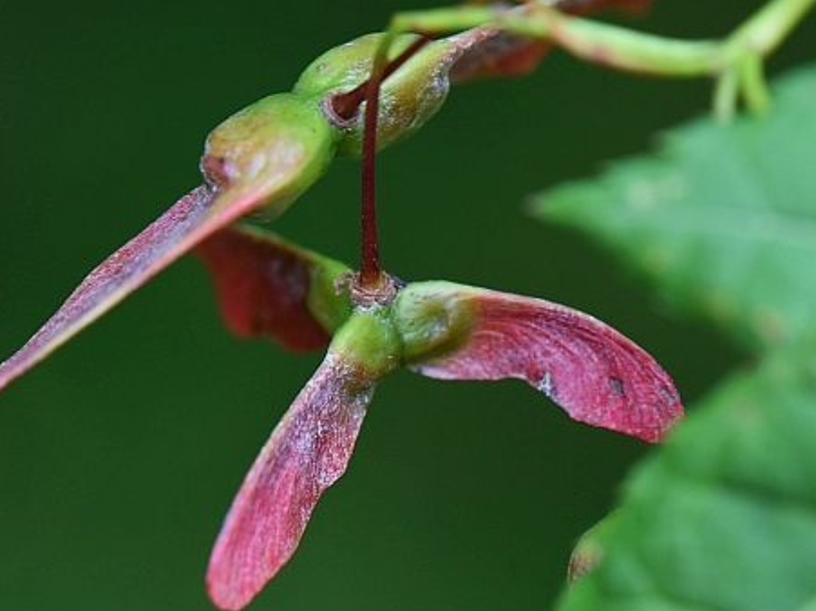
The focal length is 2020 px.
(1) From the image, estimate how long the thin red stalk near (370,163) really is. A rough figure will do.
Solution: 1 centimetre
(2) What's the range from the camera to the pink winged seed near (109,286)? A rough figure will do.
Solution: 8 centimetres
